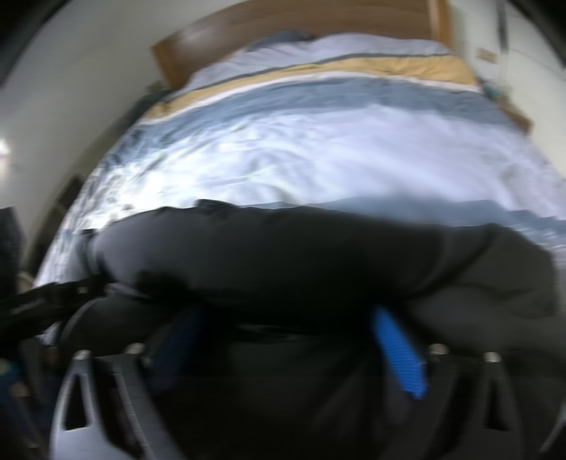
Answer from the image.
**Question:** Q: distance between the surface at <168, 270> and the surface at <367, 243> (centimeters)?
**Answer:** 10.2 cm.

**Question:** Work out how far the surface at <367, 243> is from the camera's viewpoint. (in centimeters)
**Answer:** 10.2 cm.

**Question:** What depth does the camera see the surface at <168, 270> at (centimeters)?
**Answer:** 10.2 cm.

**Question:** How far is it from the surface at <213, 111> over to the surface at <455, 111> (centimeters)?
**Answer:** 74.6 cm.

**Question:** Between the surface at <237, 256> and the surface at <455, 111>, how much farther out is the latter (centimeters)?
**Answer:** 27.3 cm.

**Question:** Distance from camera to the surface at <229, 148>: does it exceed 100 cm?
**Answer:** Nope.

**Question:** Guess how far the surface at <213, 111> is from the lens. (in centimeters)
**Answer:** 62.5 cm.

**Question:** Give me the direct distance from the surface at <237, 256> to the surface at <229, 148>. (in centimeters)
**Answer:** 40.0 cm.

